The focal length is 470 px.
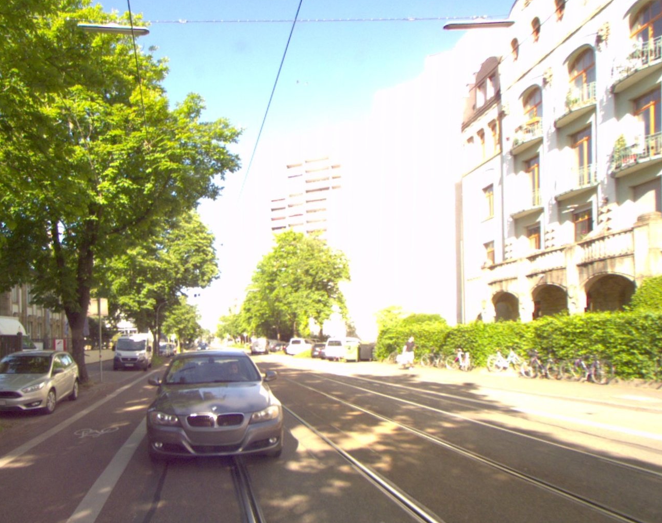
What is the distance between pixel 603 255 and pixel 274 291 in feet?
130

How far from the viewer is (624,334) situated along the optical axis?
15.0 meters

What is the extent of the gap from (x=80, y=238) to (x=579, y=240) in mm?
22112

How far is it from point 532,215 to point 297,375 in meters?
15.3

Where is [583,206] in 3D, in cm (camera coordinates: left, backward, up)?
(-1067, -2534, 210)

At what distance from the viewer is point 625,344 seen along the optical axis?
48.8 feet

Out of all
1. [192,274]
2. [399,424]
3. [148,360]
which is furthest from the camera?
[192,274]

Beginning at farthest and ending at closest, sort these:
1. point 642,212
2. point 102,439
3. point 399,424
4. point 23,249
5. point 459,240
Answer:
point 459,240, point 642,212, point 23,249, point 399,424, point 102,439

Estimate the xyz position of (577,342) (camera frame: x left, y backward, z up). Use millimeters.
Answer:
(-7148, -16401, -2663)

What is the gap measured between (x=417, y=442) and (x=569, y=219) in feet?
68.5

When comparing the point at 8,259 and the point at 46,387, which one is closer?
the point at 46,387

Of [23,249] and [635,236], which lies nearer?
[23,249]

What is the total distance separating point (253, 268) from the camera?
6380cm

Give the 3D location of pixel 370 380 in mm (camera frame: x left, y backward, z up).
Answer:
(-1396, -19388, -4835)

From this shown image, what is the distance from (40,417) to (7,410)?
28.9 inches

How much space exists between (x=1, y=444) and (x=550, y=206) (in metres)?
26.2

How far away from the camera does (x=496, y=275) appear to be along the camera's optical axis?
2789 centimetres

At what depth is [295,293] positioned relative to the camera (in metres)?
48.9

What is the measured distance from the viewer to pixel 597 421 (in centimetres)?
1024

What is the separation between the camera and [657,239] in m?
19.7

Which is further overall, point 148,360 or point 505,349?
point 148,360

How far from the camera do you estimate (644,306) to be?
51.8 ft

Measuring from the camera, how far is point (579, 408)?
12160 mm
